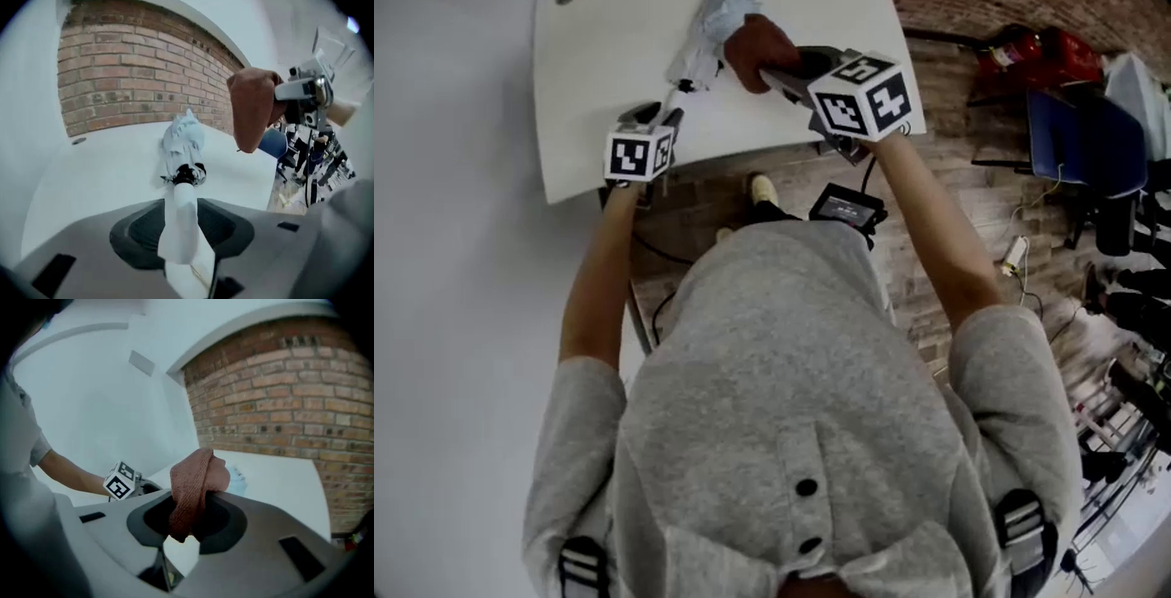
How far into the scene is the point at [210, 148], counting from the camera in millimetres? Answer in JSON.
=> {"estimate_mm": 348}
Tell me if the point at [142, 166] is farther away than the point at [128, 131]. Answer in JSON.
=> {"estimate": false}
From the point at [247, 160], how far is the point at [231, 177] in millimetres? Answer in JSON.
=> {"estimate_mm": 136}
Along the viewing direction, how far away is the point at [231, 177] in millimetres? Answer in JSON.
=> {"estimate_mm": 222}
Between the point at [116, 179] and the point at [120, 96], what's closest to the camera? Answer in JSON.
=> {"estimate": "point at [116, 179]"}
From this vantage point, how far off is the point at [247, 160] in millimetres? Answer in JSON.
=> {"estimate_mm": 305}
